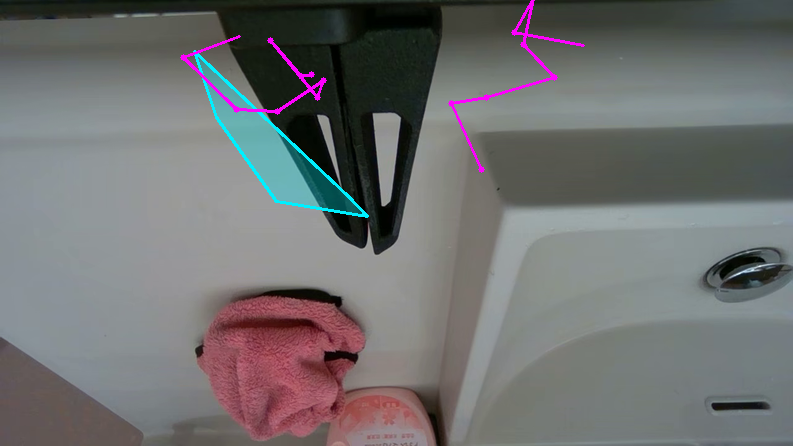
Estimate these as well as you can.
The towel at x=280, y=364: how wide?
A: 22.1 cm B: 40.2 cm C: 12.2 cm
C
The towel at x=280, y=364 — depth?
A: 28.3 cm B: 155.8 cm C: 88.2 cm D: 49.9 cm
A
